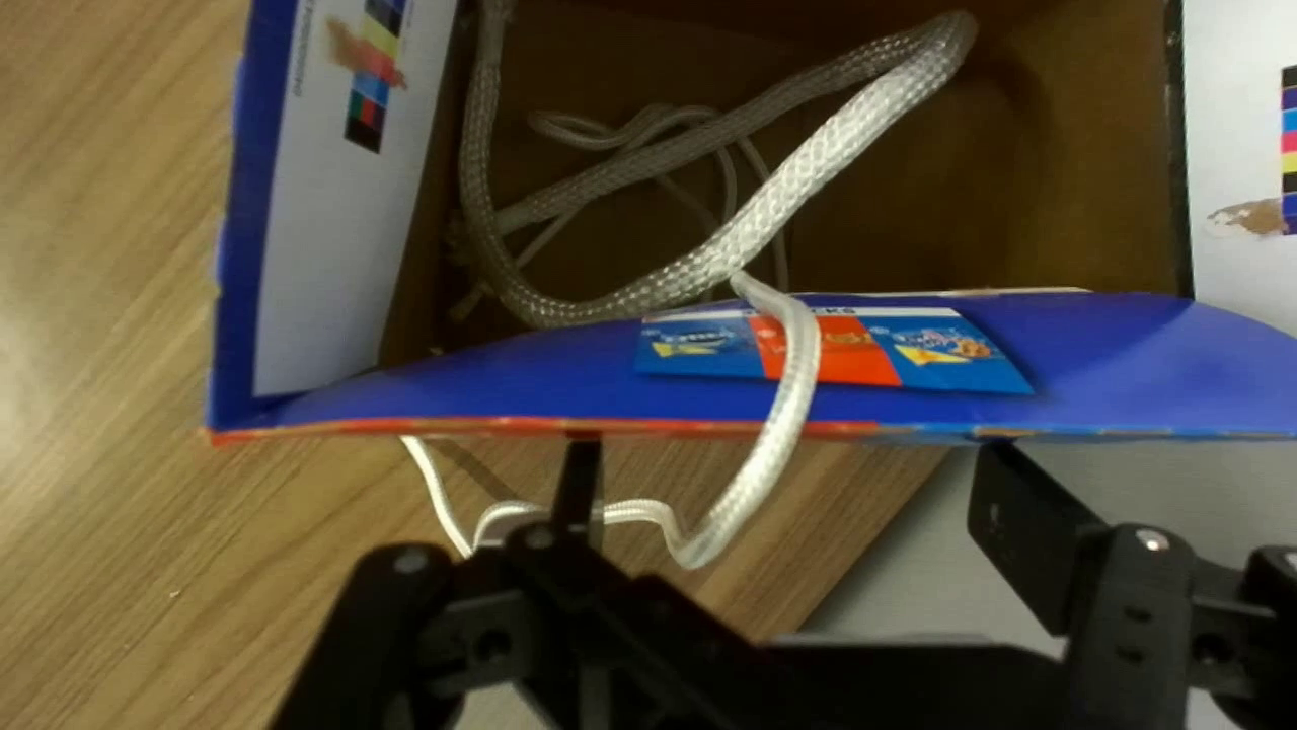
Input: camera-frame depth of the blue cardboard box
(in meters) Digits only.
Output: 0.146
